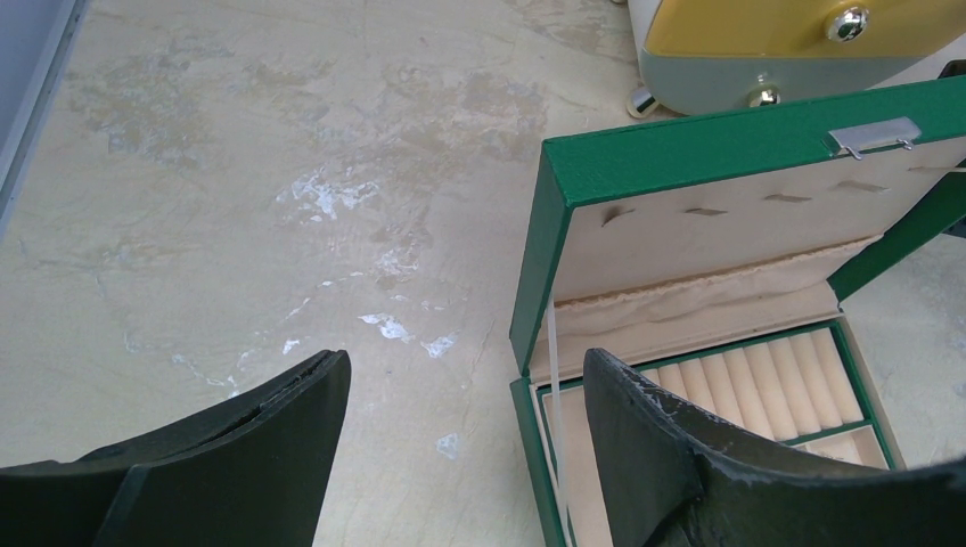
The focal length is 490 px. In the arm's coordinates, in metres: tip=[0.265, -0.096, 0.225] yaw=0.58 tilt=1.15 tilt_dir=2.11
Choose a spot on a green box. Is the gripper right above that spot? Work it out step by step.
Green box: pixel (715, 222)
Spot straight below the gripper: (453, 405)
Gap right in the image ≈ 0.116 m
Gap up in the image ≈ 0.072 m
Image right, in the arm's axes = (cos(yaw), sin(yaw)) = (cos(0.58), sin(0.58)) = (0.836, 0.548)
Image up, in the arm's axes = (-sin(yaw), cos(yaw)) = (-0.548, 0.836)
Move = gap right × image right + gap up × image up = 0.116 × (0.836, 0.548) + 0.072 × (-0.548, 0.836) = (0.058, 0.124) m
New position = tip + move = (0.265, -0.096) + (0.058, 0.124) = (0.323, 0.028) m
Length of the move = √(0.058² + 0.124²) = 0.137 m
Lined up (within 0.02 m)? 0.137 ≥ 0.02, so no
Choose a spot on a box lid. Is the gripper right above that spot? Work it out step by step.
Box lid: pixel (796, 199)
Spot straight below the gripper: (453, 405)
Gap right in the image ≈ 0.155 m
Gap up in the image ≈ 0.083 m
Image right, in the arm's axes = (cos(yaw), sin(yaw)) = (cos(0.58), sin(0.58)) = (0.836, 0.548)
Image up, in the arm's axes = (-sin(yaw), cos(yaw)) = (-0.548, 0.836)
Move = gap right × image right + gap up × image up = 0.155 × (0.836, 0.548) + 0.083 × (-0.548, 0.836) = (0.084, 0.154) m
New position = tip + move = (0.265, -0.096) + (0.084, 0.154) = (0.349, 0.058) m
Length of the move = √(0.084² + 0.154²) = 0.175 m
Lined up (within 0.02 m)? 0.175 ≥ 0.02, so no
